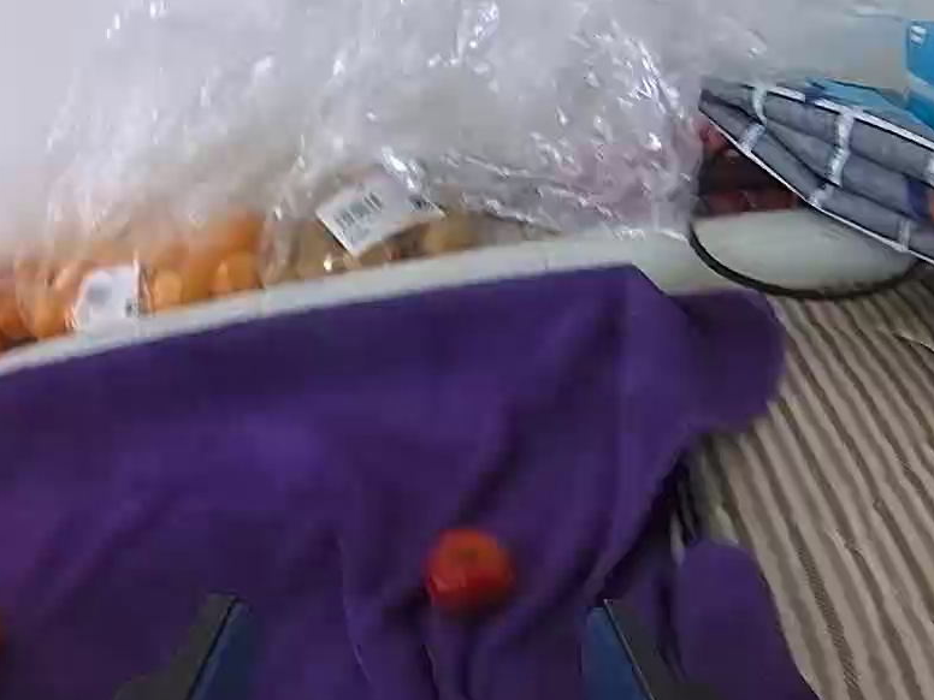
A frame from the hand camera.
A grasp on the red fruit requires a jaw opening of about 2.3 centimeters.
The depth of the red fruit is 19.0 centimeters.
